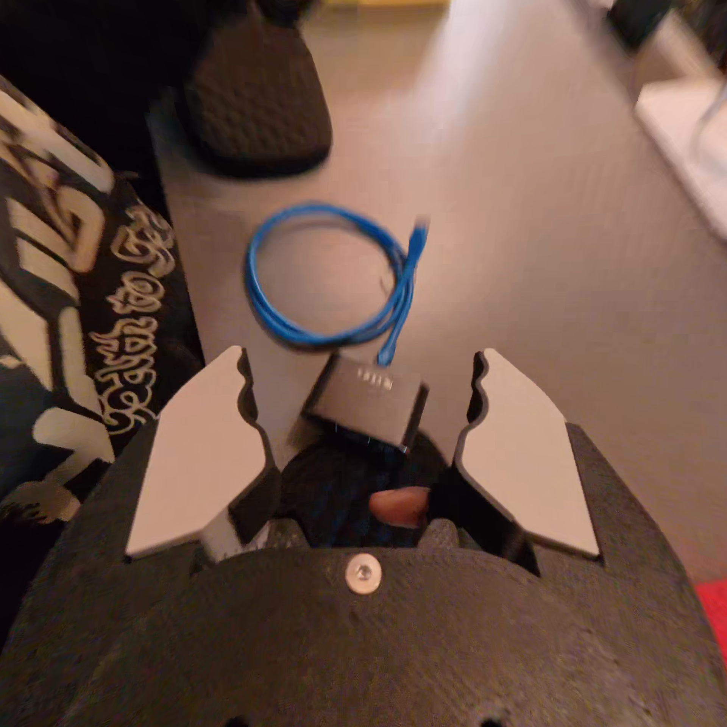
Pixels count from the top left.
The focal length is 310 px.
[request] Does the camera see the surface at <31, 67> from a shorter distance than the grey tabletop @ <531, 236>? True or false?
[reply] True
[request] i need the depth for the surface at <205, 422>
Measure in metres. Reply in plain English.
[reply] The surface at <205, 422> lies at roughly 0.084m from the camera.
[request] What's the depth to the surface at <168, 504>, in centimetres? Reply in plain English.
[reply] The surface at <168, 504> appears at a camera distance of 6.4cm.
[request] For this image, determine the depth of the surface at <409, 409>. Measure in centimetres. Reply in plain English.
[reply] In camera coordinates, the surface at <409, 409> has a depth of 20.1cm.
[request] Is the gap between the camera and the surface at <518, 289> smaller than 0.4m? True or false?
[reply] True
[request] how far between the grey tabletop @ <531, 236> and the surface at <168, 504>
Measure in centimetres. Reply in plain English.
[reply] The distance of the grey tabletop @ <531, 236> from the surface at <168, 504> is about 35.9cm.
